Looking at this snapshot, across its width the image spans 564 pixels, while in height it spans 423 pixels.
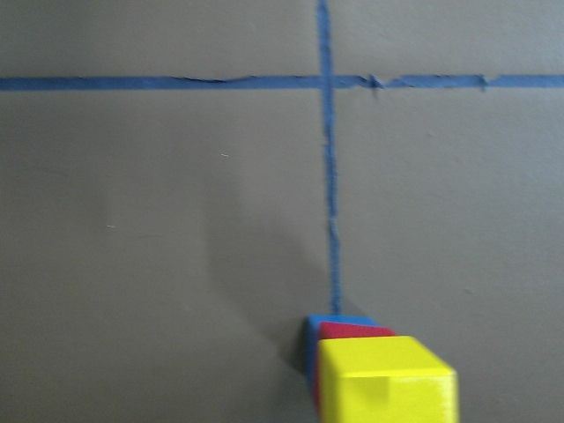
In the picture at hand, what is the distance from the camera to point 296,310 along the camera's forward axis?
32.0cm

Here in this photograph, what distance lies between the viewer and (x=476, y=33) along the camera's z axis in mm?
326

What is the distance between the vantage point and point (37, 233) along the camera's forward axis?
306 millimetres

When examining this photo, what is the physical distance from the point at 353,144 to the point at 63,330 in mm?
263

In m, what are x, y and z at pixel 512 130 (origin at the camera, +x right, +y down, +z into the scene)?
(0.185, -0.067, 0.329)

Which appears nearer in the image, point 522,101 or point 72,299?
point 72,299

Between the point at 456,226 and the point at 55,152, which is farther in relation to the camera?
the point at 456,226

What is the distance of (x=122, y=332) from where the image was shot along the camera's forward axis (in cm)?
31.2

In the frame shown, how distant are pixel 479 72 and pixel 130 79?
0.27 meters

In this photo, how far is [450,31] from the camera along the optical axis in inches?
12.78

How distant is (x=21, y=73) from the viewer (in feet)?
1.00

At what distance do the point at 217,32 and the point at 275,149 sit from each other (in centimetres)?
9.9

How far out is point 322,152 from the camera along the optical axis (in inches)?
12.59

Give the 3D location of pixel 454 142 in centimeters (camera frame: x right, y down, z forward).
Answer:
(13.7, -5.7, 32.6)

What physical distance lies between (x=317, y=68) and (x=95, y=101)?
0.17 m

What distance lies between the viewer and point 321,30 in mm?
318

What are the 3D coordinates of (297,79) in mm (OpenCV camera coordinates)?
(12, -104, 317)

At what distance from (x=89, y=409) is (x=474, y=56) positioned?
1.334 feet

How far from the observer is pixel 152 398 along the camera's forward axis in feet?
1.03

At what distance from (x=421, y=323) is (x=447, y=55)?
0.704 ft

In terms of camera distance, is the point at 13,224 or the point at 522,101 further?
the point at 522,101
